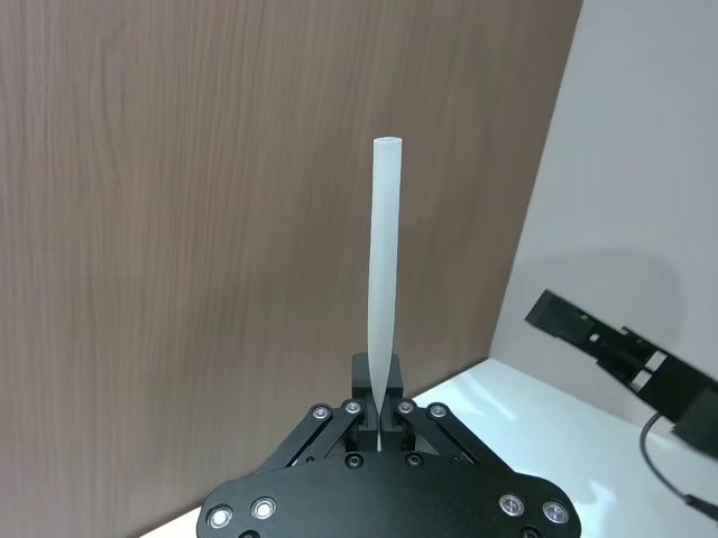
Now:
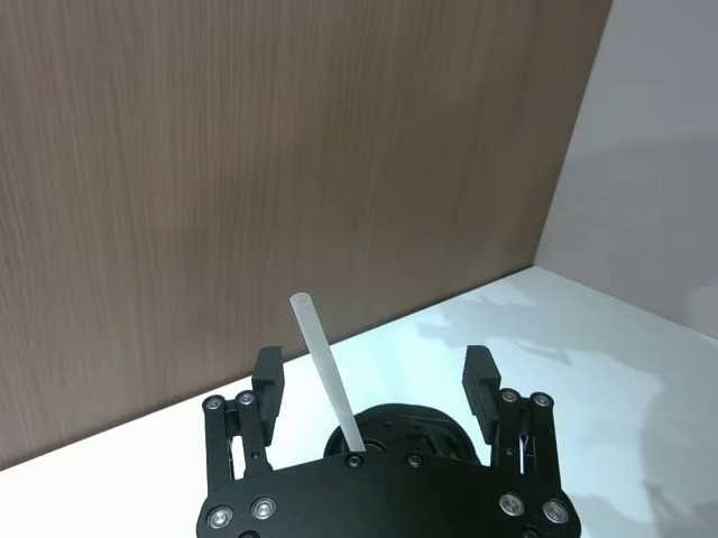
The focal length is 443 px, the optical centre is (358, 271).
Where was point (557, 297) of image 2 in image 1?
[512, 393]
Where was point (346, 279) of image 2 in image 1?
[308, 394]
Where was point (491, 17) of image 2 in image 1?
[447, 148]
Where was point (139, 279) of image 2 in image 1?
[96, 421]
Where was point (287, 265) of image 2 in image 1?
[251, 387]
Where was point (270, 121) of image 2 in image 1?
[240, 256]
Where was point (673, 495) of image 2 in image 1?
out of view
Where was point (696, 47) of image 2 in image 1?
[620, 173]
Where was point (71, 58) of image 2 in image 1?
[47, 219]
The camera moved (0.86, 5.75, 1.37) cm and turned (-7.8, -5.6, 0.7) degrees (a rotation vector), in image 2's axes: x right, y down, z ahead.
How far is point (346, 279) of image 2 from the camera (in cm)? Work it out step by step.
Match in image 1: (308, 394)
Lens distortion: small
Corrected for the turn = (308, 394) rotated by (7.8, 5.6, -0.7) degrees = (353, 331)
Disparity in y = 331 - 279 = 52 px
Pixels from centre = 331 - 271 = 60 px
Depth = (focal length · move down - pixels from centre · move ahead) / disparity = (443 · 5.75 - 60 · 1.37) / 52 = (2547.25 - 82.2) / 52 = 2465.05 / 52 = 47.4 cm
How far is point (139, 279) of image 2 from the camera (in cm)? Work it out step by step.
Match in image 1: (96, 421)
Lens distortion: small
Corrected for the turn = (96, 421) rotated by (7.8, 5.6, -0.7) degrees = (161, 353)
Disparity in y = 353 - 279 = 74 px
Pixels from centre = 353 - 271 = 82 px
Depth = (focal length · move down - pixels from centre · move ahead) / disparity = (443 · 5.75 - 82 · 1.37) / 74 = (2547.25 - 112.34) / 74 = 2434.91 / 74 = 32.9 cm
